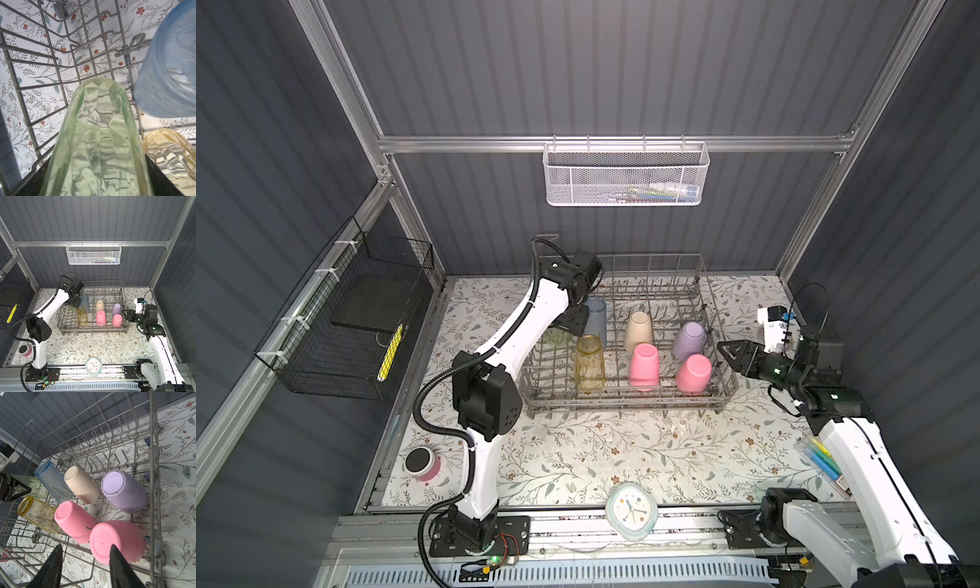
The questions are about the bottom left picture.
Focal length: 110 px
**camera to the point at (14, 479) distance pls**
About 290 millimeters

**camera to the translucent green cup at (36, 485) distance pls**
About 401 millimeters

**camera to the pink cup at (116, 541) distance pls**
About 170 millimeters

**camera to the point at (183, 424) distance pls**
About 348 millimeters

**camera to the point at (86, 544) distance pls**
About 353 millimeters

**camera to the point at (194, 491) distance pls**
About 273 millimeters

